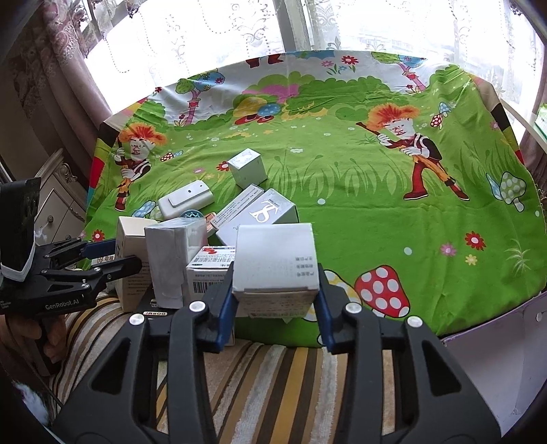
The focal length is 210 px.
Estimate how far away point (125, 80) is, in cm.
48.7
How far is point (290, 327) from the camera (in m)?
0.176
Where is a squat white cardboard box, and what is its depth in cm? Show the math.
Location: (276, 273)
Edges: (233, 272), (317, 270)
Size in the image = sqrt((317 - 233)**2 + (272 - 270)**2) = 84 px
Actual size ~ 3.9 cm
Distance from the camera = focal length * actual size / size in the image = 210 * 3.9 / 84 = 9.8 cm
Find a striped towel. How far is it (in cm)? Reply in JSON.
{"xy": [266, 383], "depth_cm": 11.0}
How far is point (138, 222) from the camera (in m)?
0.190
